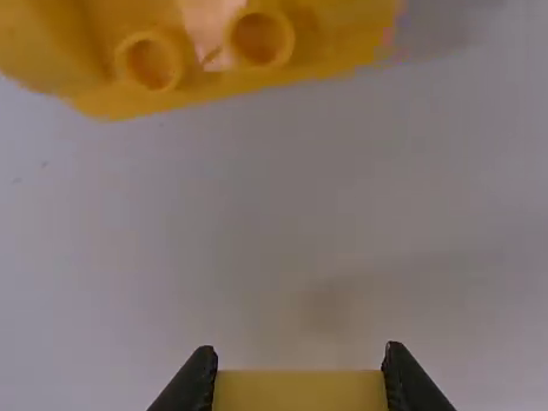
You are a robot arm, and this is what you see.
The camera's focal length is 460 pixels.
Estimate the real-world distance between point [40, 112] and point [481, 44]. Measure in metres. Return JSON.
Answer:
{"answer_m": 0.087}
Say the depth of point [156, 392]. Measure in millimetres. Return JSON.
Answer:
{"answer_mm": 137}
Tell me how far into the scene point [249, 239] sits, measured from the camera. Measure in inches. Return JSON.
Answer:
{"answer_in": 4.2}
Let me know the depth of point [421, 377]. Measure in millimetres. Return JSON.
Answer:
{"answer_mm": 75}
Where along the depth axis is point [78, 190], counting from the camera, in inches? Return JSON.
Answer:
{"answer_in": 4.1}
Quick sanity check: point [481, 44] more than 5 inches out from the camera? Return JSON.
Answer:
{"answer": false}
